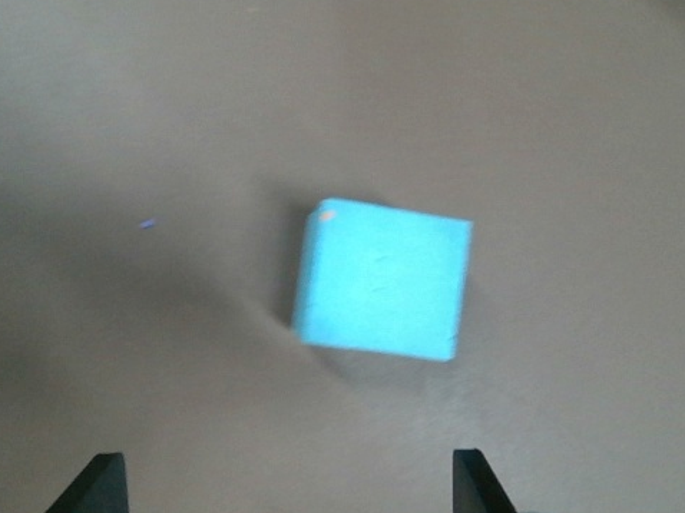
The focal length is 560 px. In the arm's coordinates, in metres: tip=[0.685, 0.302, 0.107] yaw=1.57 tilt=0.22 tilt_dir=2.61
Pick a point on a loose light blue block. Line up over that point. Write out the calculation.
Loose light blue block: pixel (381, 280)
Going straight down, the gripper lands at: (278, 393)
Offset right in the picture ≈ 0.041 m
Offset up in the picture ≈ 0.054 m
Picture right, in the arm's axes = (cos(yaw), sin(yaw)) = (cos(1.57), sin(1.57)) = (0.001, 1.000)
Picture up, in the arm's axes = (-sin(yaw), cos(yaw)) = (-1.000, 0.001)
Move = offset right × picture right + offset up × picture up = 0.041 × (0.001, 1.000) + 0.054 × (-1.000, 0.001) = (-0.054, 0.041) m
Target = tip + move = (0.685, 0.302) + (-0.054, 0.041) = (0.631, 0.343) m
Length of the move = √((-0.054)² + 0.041²) = 0.068 m
Already lined up (within 0.02 m)? 0.068 ≥ 0.02, so no
